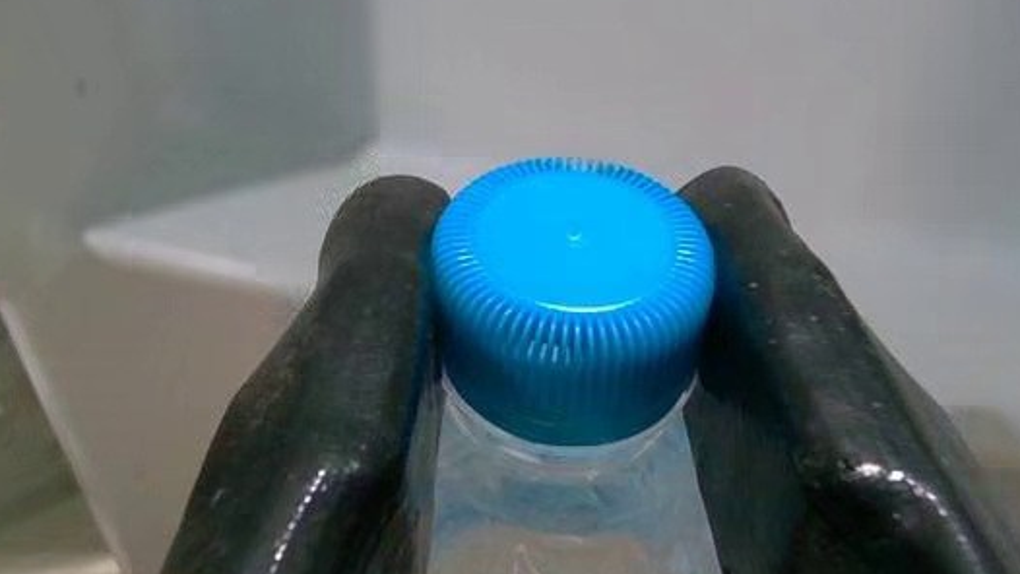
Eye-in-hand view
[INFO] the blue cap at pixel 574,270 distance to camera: 8 centimeters.
